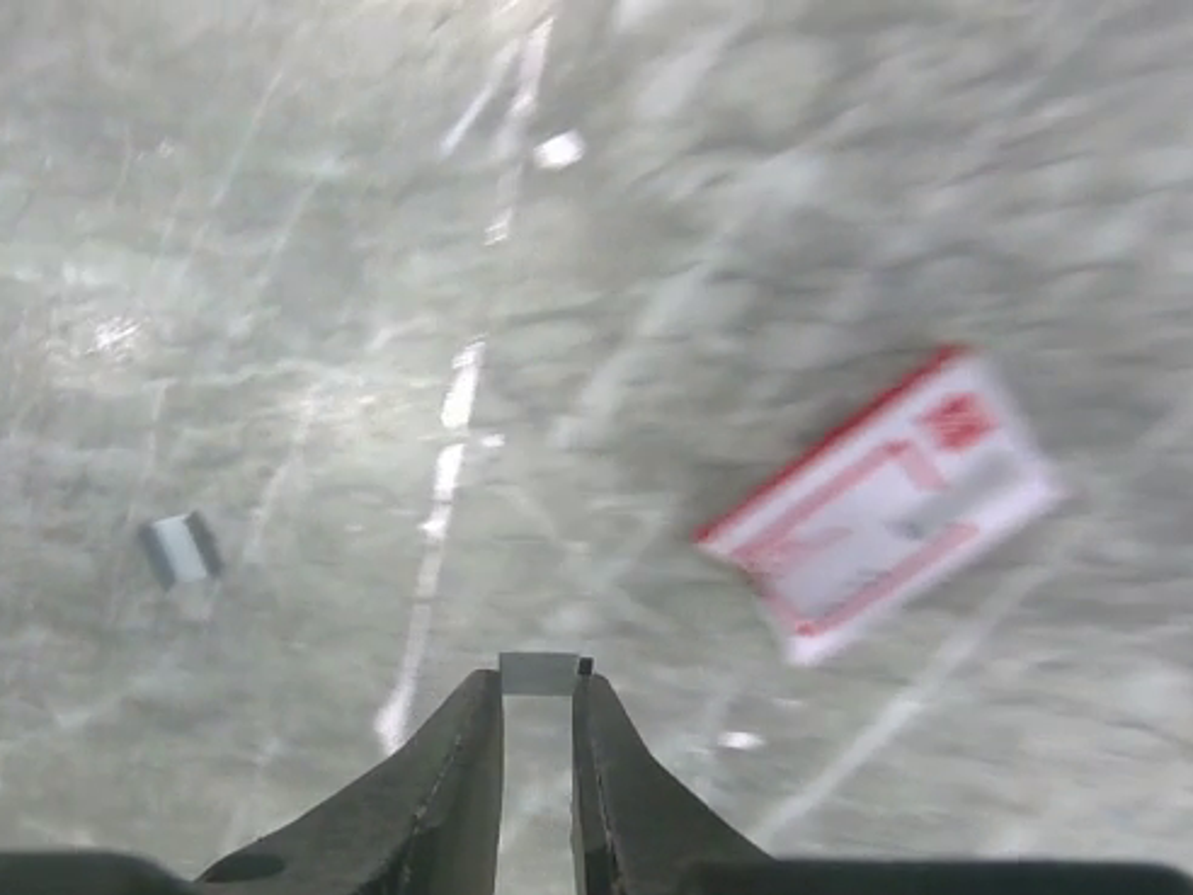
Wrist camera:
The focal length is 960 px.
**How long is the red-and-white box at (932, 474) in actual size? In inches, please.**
~2.6 inches

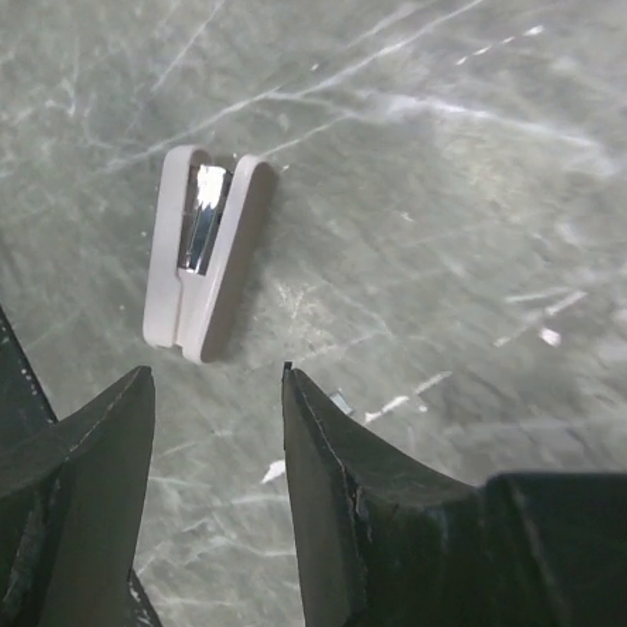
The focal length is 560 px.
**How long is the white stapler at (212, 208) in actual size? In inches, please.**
~3.7 inches

